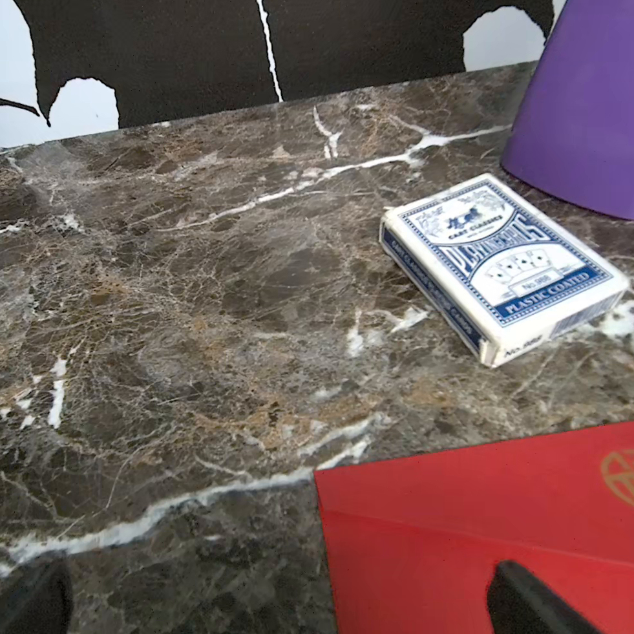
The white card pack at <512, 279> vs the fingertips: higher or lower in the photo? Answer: Higher
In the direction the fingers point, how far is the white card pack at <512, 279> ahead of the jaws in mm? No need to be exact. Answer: 119 millimetres
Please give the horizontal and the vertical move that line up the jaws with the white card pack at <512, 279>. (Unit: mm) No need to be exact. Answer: Right by 108 millimetres, then up by 22 millimetres
